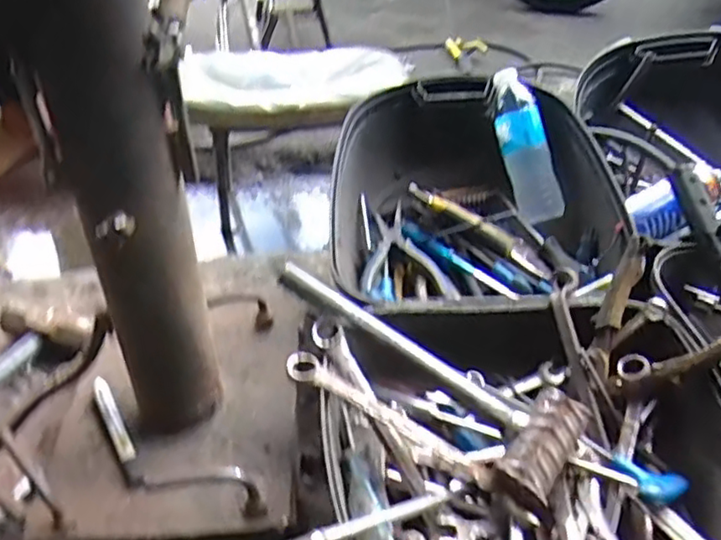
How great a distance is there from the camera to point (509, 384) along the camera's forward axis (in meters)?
0.70

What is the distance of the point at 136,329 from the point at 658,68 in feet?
3.06

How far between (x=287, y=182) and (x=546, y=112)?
2.418ft

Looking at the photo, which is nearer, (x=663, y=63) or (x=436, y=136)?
(x=436, y=136)

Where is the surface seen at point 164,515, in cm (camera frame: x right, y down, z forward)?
(-18.2, 22.7, 60.7)

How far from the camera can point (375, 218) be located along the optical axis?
92.4 centimetres

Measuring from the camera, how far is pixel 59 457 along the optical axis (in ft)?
2.20

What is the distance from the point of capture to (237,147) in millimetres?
1453

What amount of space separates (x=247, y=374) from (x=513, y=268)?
1.184ft

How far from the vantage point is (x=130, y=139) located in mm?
495

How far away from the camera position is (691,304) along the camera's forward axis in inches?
32.60

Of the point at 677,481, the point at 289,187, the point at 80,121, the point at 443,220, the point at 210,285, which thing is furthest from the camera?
the point at 289,187

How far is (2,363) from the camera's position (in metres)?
0.81

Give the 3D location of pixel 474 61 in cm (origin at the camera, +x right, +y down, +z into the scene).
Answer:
(32.6, -59.4, 186.6)

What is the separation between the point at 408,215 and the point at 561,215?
0.708 feet

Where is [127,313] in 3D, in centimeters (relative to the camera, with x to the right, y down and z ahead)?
(-21.1, 3.9, 59.5)

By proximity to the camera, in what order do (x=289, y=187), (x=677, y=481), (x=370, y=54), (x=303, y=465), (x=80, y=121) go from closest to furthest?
(x=80, y=121) → (x=677, y=481) → (x=303, y=465) → (x=370, y=54) → (x=289, y=187)

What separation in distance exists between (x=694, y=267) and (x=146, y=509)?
0.67 meters

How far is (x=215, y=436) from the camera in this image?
2.213 ft

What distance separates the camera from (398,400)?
685 mm

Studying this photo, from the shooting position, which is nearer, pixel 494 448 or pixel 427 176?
pixel 494 448

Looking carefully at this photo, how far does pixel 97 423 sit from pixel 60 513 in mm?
119

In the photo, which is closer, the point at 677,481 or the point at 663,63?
the point at 677,481
